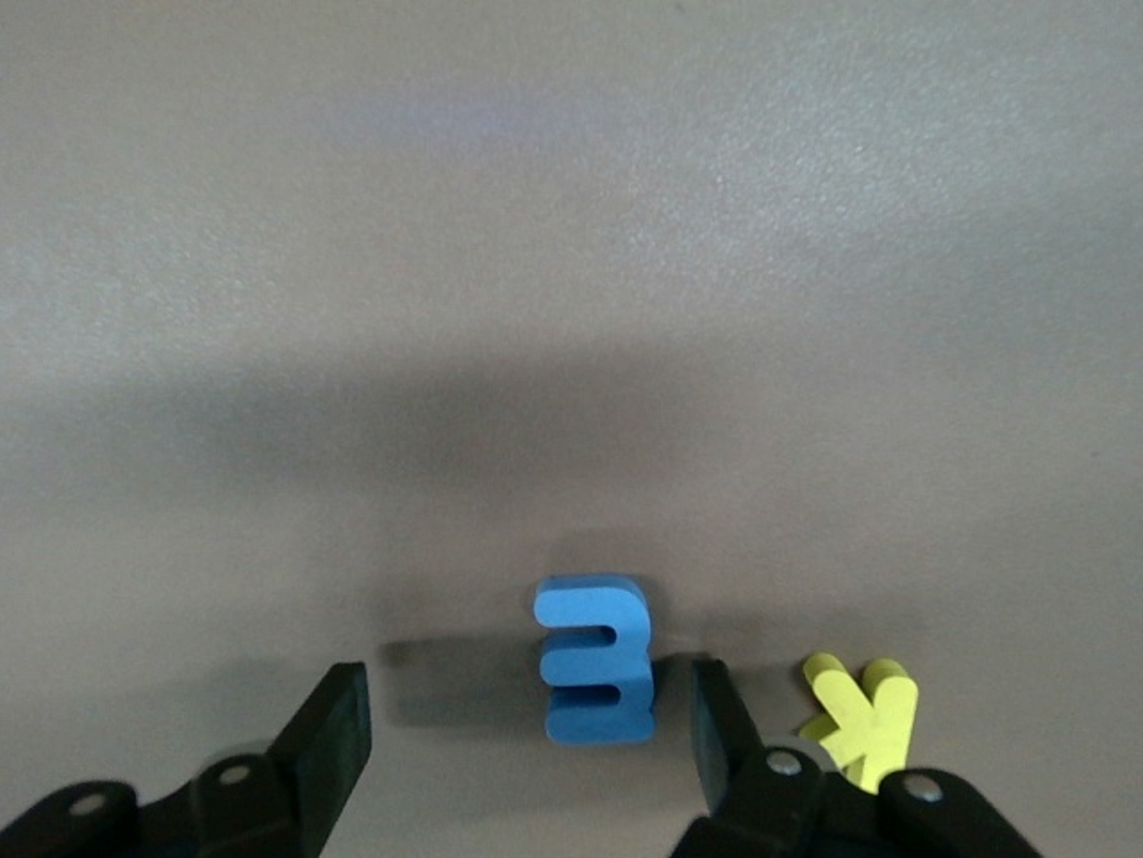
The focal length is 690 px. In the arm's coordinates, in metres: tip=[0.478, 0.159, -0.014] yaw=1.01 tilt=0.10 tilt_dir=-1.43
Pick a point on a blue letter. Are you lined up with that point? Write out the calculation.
Blue letter: at (597, 665)
Spot straight below the gripper: (530, 683)
Offset right in the picture ≈ 0.017 m
Offset up in the picture ≈ 0.013 m
Picture right, in the arm's axes = (cos(yaw), sin(yaw)) = (cos(1.01), sin(1.01)) = (0.532, 0.847)
Picture up, in the arm's axes = (-sin(yaw), cos(yaw)) = (-0.847, 0.532)
Move = offset right × picture right + offset up × picture up = 0.017 × (0.532, 0.847) + 0.013 × (-0.847, 0.532) = (-0.002, 0.021) m
Target = tip + move = (0.478, 0.159) + (-0.002, 0.021) = (0.476, 0.180) m
Distance to move = √((-0.002)² + 0.021²) = 0.021 m
Lined up (within 0.02 m)? 0.021 ≥ 0.02, so no
